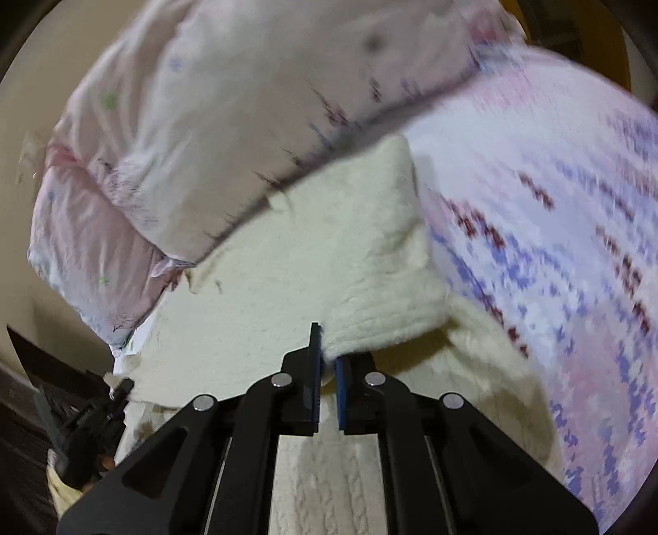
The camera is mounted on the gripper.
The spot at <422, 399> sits 3 inches from the camera.
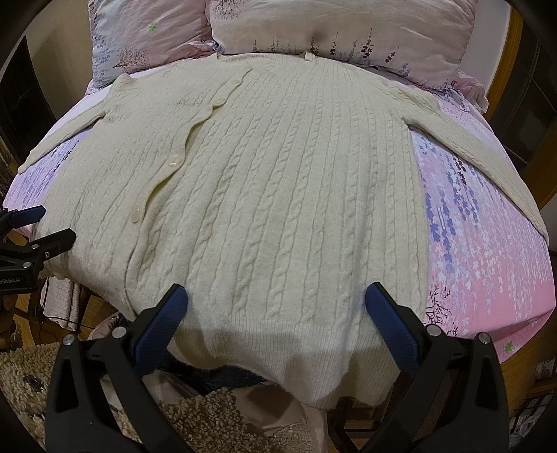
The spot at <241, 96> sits 8 inches from the camera.
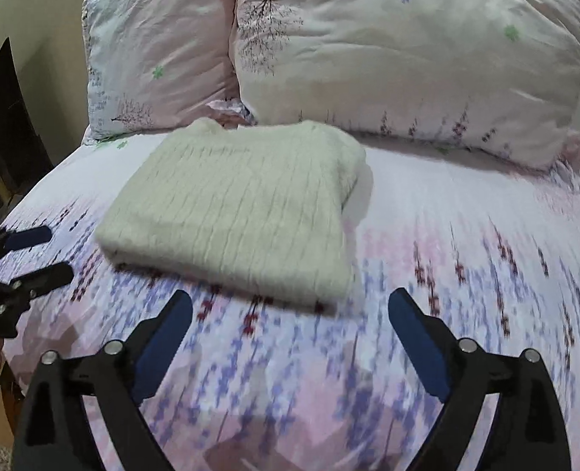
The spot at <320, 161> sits 9 inches from the camera.
